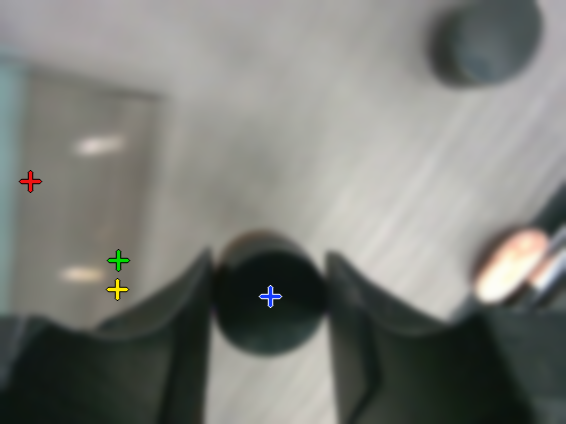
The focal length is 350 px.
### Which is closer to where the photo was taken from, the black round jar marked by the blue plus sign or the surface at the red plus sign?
the black round jar marked by the blue plus sign

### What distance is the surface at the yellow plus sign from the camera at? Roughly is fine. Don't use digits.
twenty-five centimetres

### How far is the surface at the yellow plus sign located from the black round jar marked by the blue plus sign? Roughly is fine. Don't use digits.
seventeen centimetres

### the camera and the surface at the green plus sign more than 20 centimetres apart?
yes

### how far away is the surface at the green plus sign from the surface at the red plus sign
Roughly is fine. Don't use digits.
eight centimetres

